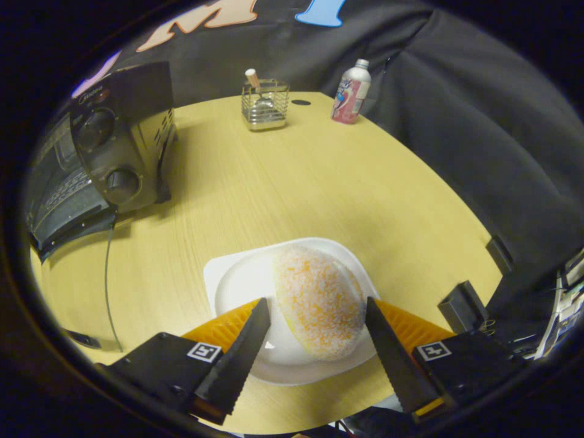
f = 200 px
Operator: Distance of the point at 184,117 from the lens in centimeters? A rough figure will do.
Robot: 38
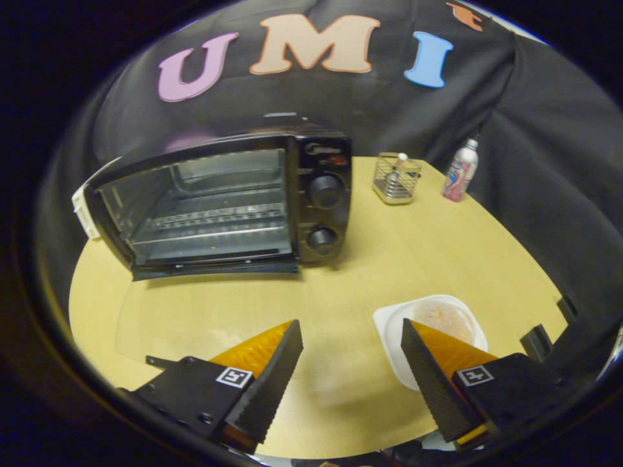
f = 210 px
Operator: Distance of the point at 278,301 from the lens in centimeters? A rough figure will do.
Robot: 26
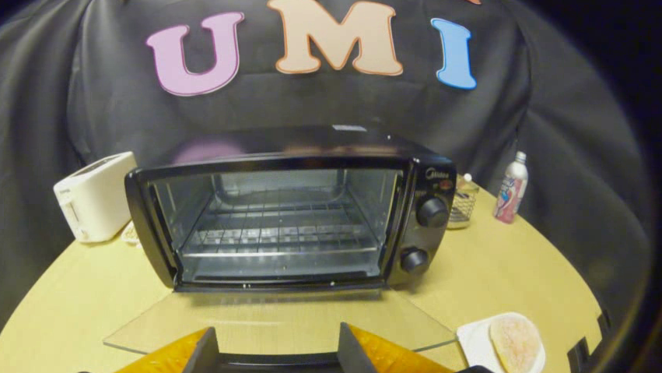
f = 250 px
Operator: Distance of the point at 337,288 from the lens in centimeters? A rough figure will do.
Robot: 27
